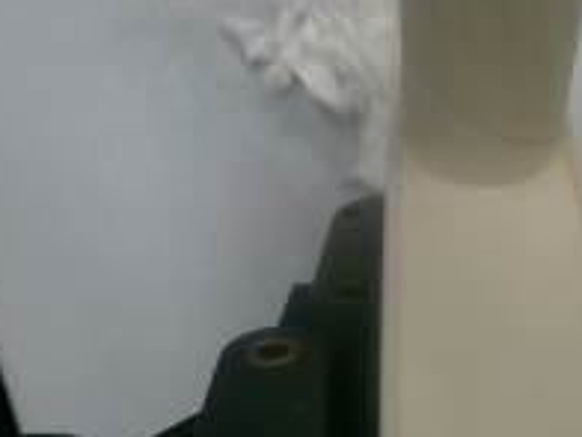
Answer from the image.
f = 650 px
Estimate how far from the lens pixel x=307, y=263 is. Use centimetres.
18.1 centimetres
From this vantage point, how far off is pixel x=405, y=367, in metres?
0.074 metres
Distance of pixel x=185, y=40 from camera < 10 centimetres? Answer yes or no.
no
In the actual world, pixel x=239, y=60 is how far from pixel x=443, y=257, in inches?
6.2 inches
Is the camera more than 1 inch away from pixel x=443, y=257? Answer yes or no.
yes
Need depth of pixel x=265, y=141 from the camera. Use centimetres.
20.6 centimetres
